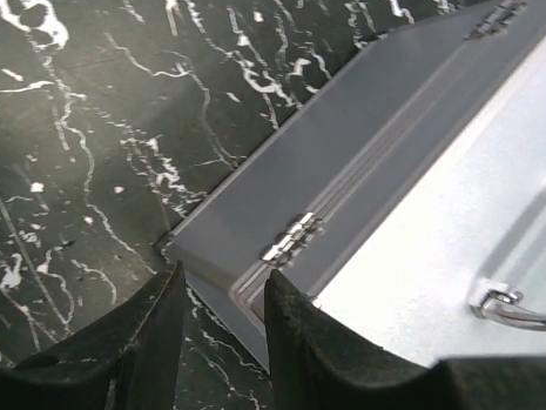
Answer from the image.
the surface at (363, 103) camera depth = 11.5 inches
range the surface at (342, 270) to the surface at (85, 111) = 7.3 inches
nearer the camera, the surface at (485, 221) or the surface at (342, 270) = The surface at (342, 270)
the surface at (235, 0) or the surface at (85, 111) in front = The surface at (85, 111)
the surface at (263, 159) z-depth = 12.5 inches
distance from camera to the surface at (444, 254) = 8.3 inches
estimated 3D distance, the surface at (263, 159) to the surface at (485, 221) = 5.8 inches
